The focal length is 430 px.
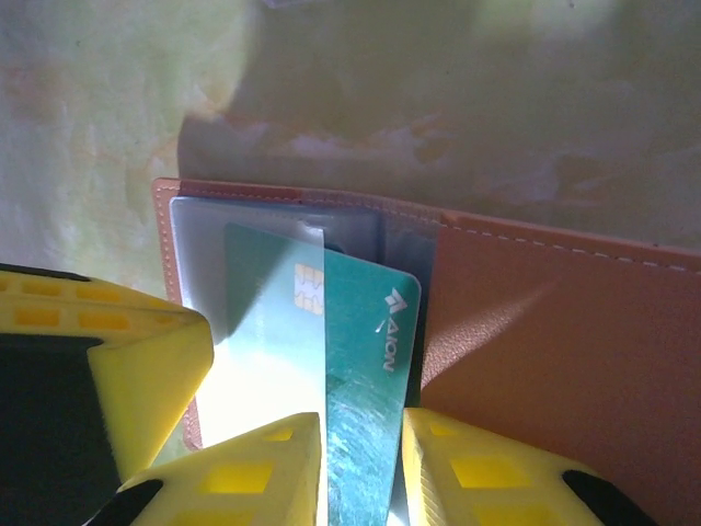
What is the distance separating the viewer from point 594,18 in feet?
0.228

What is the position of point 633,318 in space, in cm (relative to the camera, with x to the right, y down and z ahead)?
(4.4, 0.9, 6.7)

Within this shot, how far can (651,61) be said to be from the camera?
2.64 inches

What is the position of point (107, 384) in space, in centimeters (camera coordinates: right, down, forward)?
(-4.9, 2.4, 8.4)

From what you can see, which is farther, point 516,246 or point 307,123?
point 307,123

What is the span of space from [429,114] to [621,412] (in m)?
0.065

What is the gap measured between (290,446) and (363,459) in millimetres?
34

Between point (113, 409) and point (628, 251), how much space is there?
0.099 m

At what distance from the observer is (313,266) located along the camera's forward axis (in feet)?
0.306

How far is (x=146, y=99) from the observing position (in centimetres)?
13.8

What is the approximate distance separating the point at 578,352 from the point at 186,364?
0.088 meters

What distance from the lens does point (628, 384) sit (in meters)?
0.069

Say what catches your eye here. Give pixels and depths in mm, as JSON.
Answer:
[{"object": "open card holder", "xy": [559, 330], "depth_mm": 73}]

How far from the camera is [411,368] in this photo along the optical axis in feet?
0.305

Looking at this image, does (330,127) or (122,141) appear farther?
(122,141)

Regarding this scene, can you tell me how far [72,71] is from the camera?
0.156 metres

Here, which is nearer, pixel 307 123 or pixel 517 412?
pixel 517 412

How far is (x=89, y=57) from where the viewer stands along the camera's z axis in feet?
0.488
